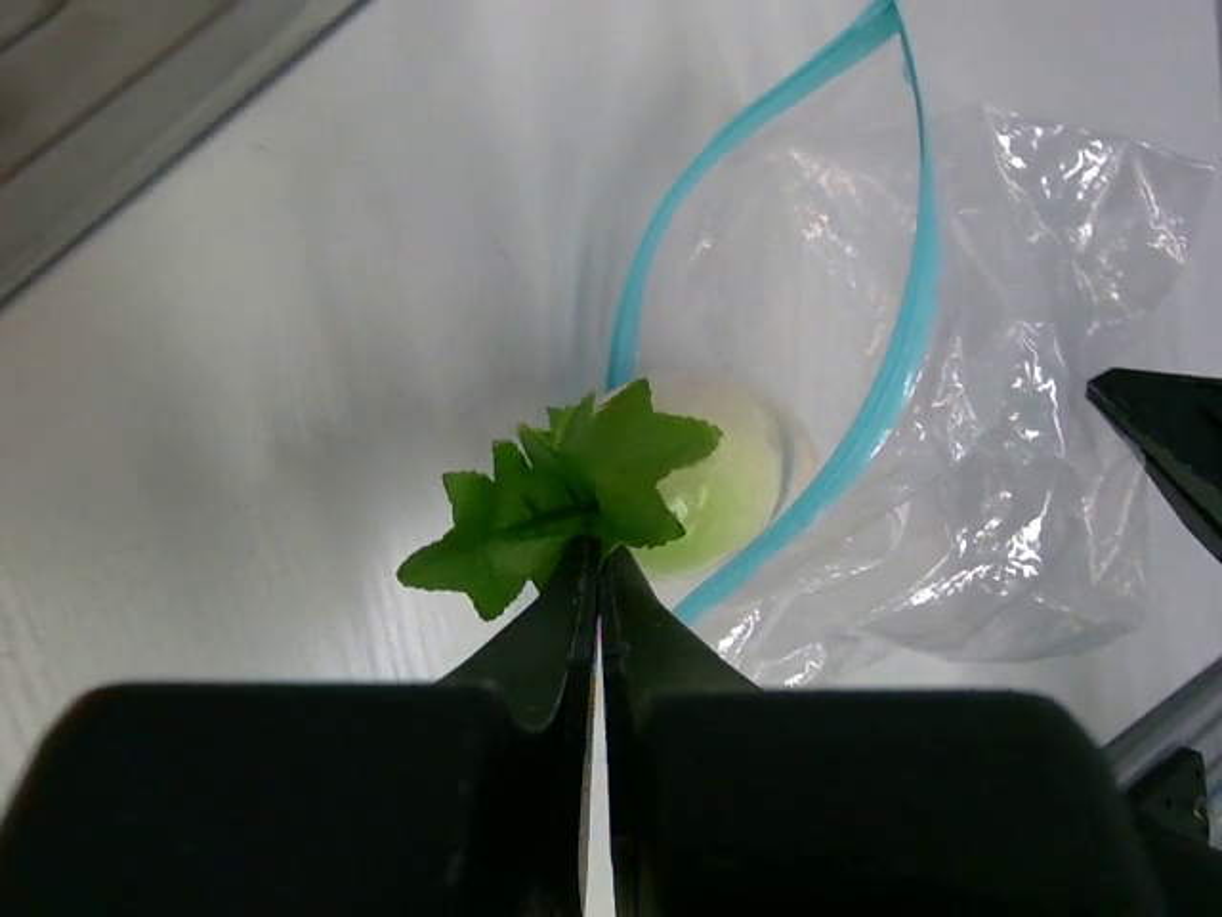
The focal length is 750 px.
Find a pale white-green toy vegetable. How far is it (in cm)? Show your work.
Pixel: (741, 488)
Edges: (704, 570), (721, 386)
Size in the image = sqrt((721 - 704)^2 + (570 - 386)^2) = 185 px
True size ≈ 6.9 cm
Depth = focal length * true size / size in the image = 750 * 6.9 / 185 = 28.0 cm
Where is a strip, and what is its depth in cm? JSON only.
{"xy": [896, 363], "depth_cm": 33.3}
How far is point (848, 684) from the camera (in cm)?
32.1
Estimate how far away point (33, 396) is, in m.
0.182
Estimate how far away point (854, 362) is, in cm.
32.1
